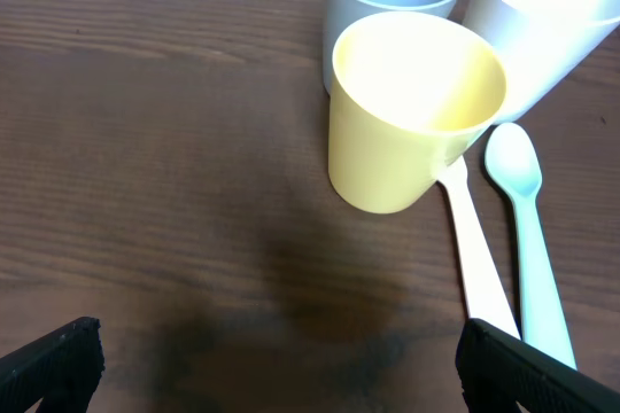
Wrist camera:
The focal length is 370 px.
[request] A sideways reach starts at the yellow cup @ <418, 87> and ends at the teal spoon @ <513, 166>. Which image direction is that, left or right?
[reply] right
[request] Which is nearer the right edge of the frame, the yellow cup @ <418, 87> or the teal spoon @ <513, 166>?
[reply] the teal spoon
